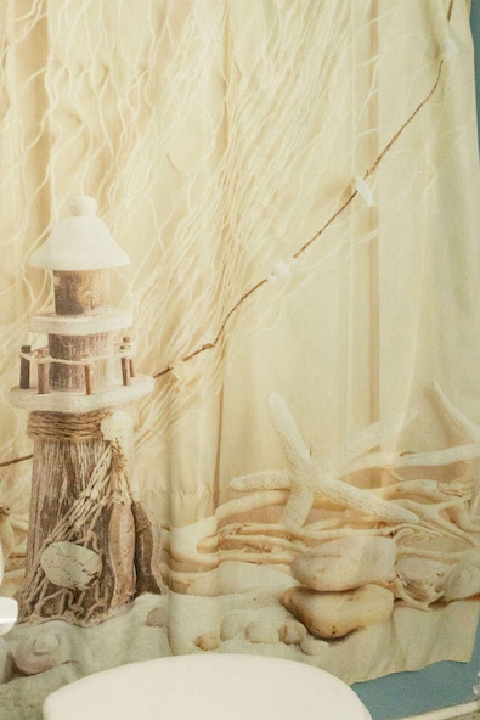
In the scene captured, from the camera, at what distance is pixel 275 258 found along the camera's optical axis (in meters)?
1.45

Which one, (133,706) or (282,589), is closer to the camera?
(133,706)

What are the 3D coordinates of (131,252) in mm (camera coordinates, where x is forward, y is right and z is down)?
(1342, -209, -208)

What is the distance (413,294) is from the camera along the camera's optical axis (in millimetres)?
1563

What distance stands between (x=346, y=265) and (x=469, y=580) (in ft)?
2.60

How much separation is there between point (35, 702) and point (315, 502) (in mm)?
680

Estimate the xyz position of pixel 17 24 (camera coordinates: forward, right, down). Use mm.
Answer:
(1202, -396, -597)

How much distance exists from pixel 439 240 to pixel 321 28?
522mm

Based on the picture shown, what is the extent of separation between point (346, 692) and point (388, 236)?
0.89 meters

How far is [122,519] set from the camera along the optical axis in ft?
4.56

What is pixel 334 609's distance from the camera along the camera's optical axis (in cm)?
159

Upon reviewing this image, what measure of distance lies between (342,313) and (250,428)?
12.4 inches

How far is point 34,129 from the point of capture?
4.07 feet

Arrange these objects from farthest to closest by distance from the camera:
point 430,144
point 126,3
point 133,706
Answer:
1. point 430,144
2. point 126,3
3. point 133,706

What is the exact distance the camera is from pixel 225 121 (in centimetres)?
136

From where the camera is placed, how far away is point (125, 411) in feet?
4.51

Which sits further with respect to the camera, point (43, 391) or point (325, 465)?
point (325, 465)

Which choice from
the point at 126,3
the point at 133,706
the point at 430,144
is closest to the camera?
the point at 133,706

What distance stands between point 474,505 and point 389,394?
1.13ft

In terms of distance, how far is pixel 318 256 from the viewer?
1.48 m

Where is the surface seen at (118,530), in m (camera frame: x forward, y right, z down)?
(1.39, -0.24, 0.33)

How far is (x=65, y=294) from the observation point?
1296mm

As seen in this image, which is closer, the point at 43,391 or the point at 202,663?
the point at 202,663
